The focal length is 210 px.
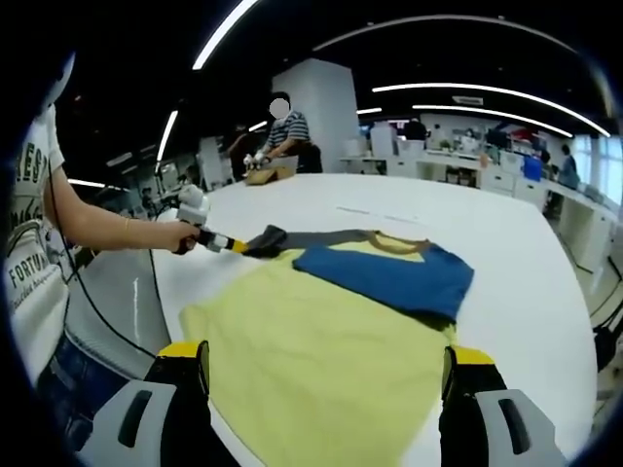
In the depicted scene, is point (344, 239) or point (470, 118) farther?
point (470, 118)

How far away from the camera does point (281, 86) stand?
264.6 cm

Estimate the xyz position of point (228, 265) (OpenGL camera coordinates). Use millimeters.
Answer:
(-209, -35, -425)

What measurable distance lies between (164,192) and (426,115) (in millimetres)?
7223

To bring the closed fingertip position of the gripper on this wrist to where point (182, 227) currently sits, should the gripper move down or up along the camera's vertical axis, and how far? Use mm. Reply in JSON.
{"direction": "up", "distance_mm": 99}

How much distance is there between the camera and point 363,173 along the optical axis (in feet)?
10.072

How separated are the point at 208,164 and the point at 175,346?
5.524 meters

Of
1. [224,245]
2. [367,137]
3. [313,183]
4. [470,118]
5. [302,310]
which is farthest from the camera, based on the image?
[470,118]

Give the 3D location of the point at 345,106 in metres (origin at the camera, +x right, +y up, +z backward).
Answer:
(0.386, 2.450, -2.900)

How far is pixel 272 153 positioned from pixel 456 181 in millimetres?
4298

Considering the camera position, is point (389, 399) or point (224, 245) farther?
point (224, 245)

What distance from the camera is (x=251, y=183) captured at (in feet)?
4.755

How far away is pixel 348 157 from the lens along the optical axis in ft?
8.836

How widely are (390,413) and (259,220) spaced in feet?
2.143

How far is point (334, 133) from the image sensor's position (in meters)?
2.853

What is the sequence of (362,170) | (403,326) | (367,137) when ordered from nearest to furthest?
(403,326) < (367,137) < (362,170)

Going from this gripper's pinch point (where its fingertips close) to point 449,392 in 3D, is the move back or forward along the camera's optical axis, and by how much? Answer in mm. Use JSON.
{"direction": "back", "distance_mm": 61}

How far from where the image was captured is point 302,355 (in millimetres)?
215

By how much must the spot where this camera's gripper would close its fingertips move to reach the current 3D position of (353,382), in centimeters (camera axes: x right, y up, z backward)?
(2.0, -8.0, -4.8)

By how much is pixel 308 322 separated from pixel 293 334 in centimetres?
2.7

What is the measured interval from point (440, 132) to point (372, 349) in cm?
626.4

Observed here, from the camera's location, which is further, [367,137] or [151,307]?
[367,137]

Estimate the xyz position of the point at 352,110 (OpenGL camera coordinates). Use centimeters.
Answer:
(54.1, 248.4, -304.6)

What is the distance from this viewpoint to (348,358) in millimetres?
204

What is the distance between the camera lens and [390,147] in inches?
90.15

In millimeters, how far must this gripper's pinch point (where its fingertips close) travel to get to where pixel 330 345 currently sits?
112

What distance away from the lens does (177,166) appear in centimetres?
379.0
